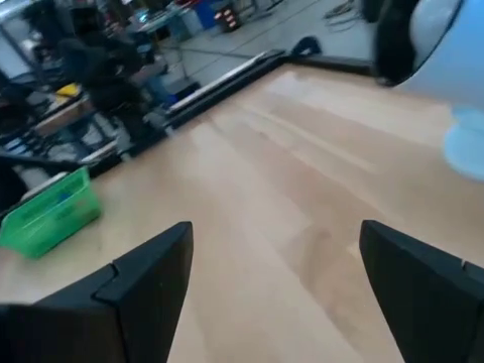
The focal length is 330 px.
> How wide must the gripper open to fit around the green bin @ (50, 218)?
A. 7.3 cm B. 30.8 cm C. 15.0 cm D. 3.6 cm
C
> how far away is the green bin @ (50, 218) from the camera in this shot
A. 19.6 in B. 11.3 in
A
